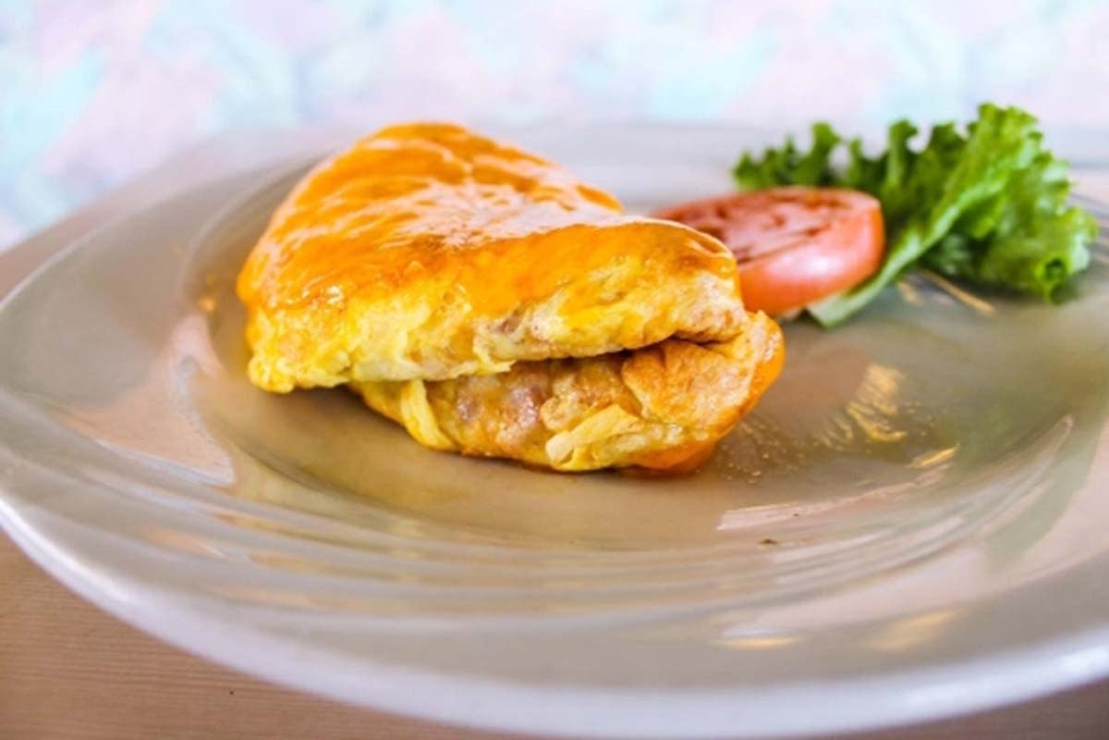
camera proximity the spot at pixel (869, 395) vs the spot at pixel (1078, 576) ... The spot at pixel (1078, 576).
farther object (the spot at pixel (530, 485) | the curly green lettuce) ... The curly green lettuce.
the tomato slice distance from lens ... 49.1cm.
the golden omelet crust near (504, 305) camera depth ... 37.7cm.
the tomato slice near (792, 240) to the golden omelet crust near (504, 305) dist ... 14.1cm.
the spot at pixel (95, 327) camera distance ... 42.4cm.
